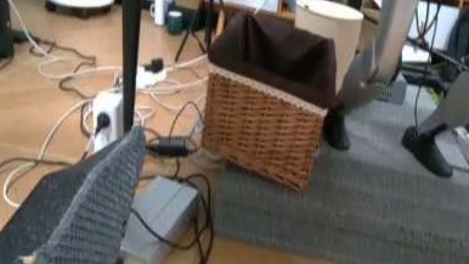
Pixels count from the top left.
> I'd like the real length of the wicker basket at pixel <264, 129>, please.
28.8 centimetres
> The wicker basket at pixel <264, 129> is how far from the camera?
98.6 centimetres
